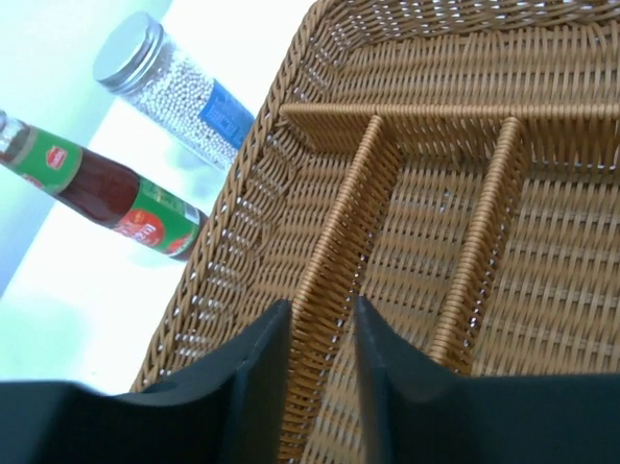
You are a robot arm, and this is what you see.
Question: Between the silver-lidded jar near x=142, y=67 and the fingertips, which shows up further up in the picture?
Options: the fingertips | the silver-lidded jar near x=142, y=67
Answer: the silver-lidded jar near x=142, y=67

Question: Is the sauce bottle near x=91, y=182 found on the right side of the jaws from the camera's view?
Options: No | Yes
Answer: No

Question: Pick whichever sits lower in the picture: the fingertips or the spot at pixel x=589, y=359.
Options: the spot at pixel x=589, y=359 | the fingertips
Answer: the spot at pixel x=589, y=359

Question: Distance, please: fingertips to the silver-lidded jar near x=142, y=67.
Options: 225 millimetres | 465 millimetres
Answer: 225 millimetres

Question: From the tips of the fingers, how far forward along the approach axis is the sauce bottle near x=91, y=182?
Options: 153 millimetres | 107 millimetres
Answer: 153 millimetres

